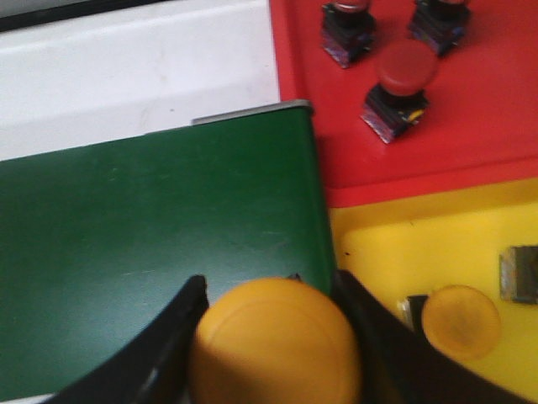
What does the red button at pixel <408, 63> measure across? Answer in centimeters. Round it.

4 cm.

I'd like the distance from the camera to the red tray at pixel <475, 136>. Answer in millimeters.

319 mm.

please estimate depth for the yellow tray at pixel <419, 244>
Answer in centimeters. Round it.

30 cm.

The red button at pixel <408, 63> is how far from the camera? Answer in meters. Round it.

0.26 m.

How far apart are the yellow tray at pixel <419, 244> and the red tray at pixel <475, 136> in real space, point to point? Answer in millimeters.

96 mm.

